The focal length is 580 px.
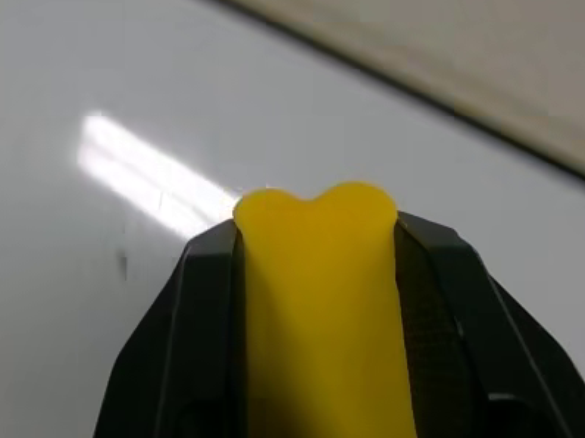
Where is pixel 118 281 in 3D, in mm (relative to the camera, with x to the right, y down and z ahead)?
(-44, 16, 144)

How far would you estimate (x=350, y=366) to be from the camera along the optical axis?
9.0cm

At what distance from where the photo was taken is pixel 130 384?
0.214 ft

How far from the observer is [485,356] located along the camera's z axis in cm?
6.7

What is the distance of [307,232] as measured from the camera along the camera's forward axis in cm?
9.7

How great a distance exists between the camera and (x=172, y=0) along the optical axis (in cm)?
16.3

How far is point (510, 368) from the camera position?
66 mm

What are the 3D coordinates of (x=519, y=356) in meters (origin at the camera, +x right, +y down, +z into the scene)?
(0.026, 0.015, 0.068)

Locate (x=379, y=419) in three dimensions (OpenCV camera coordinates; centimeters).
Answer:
(1.3, 2.9, 8.7)

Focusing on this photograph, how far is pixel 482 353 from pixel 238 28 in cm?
12.1

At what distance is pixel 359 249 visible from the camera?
0.096 meters

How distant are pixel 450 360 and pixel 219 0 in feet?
0.422

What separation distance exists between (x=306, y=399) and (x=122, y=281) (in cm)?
7.2

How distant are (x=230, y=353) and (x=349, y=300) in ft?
0.100

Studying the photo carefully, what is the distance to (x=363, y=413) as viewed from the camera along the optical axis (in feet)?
0.286

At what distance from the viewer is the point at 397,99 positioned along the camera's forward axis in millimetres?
153

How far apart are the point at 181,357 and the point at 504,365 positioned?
0.118 feet
